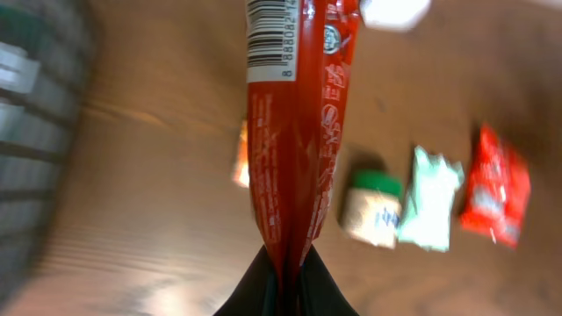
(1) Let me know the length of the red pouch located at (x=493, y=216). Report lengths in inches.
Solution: I'd put the red pouch located at (x=493, y=216) at 5.7 in.
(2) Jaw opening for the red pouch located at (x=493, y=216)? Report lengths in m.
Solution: I'd put it at 0.092 m.
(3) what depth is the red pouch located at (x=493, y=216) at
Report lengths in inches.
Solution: It's 16.8 in away.
